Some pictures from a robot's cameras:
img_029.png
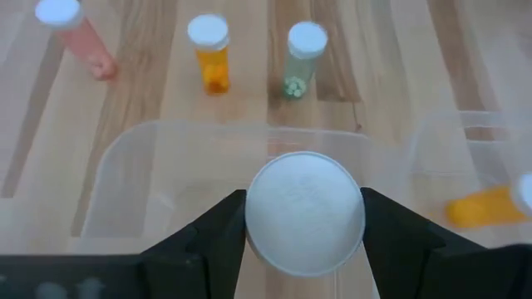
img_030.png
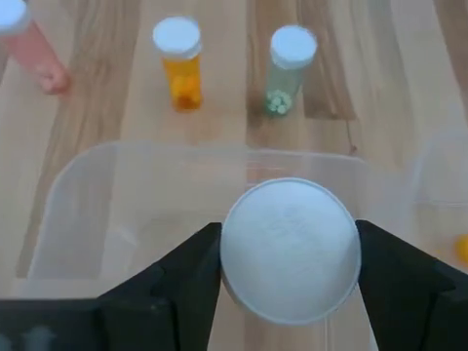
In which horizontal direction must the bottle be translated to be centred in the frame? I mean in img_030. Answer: Right
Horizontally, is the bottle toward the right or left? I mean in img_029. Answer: Left
